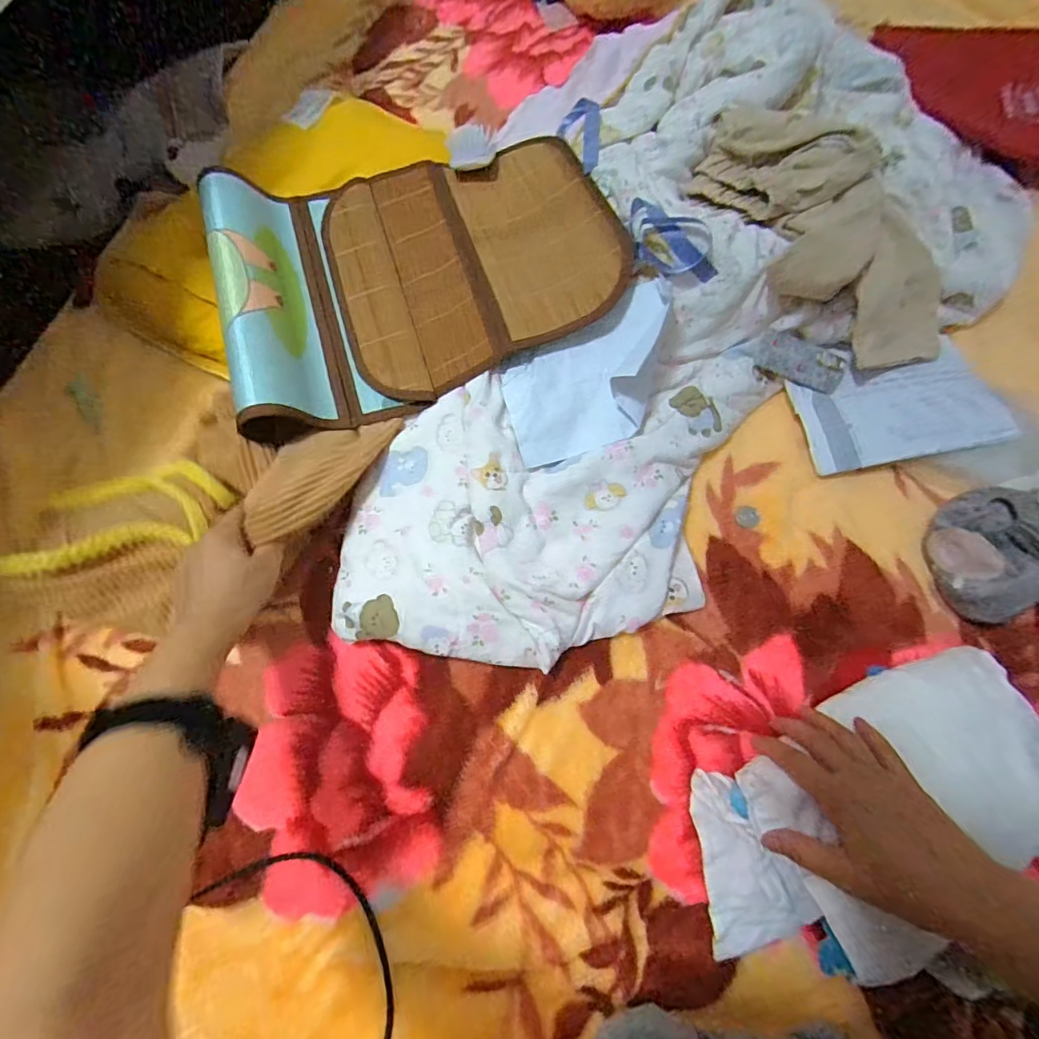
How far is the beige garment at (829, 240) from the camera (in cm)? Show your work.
Opposite edges: (734, 107), (937, 355)
Real span ~ 34.0 cm
Span in the image = sqrt((937 - 734)**2 + (355 - 107)**2) = 320 px
Focal length ~ 500 px
Distance from the camera = focal length * real span / span in the image = 500 * 34.0 / 320 = 53.1 cm
